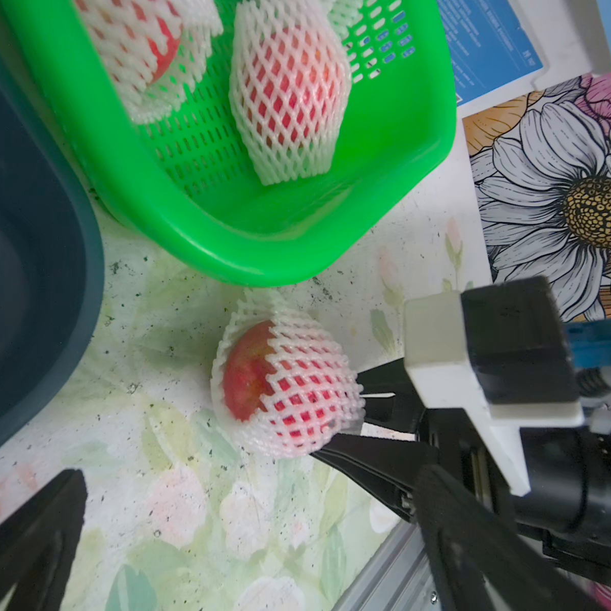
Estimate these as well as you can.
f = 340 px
lateral offset of the basket @ [290, 243] from the gripper fingers? Tell me briefly.
Answer:
Approximately 12 mm to the right.
How far ahead of the fingertips is the basket @ [290, 243], measured along the gripper's pointing direction? Tell me briefly.
Answer:
Approximately 54 mm.
